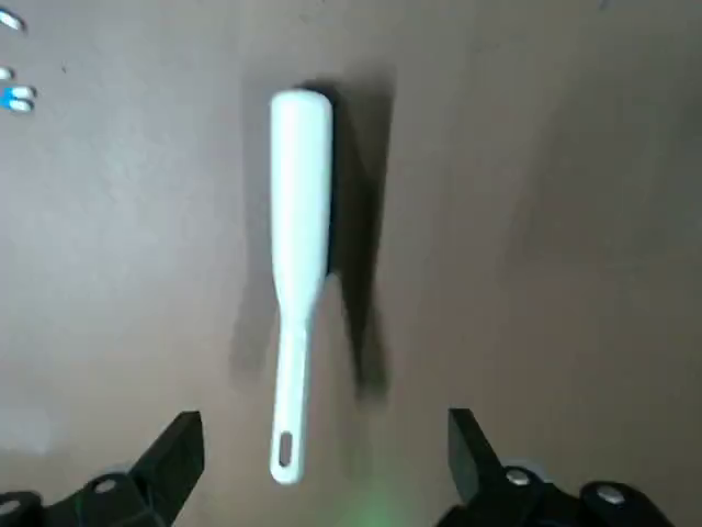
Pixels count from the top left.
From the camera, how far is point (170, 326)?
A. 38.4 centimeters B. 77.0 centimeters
A
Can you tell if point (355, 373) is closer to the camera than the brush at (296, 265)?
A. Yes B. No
B
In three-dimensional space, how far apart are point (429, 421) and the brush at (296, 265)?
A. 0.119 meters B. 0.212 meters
B
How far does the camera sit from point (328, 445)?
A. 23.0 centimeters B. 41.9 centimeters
B
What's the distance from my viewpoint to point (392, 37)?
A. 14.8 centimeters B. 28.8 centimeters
B
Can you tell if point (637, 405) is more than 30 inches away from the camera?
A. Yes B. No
B
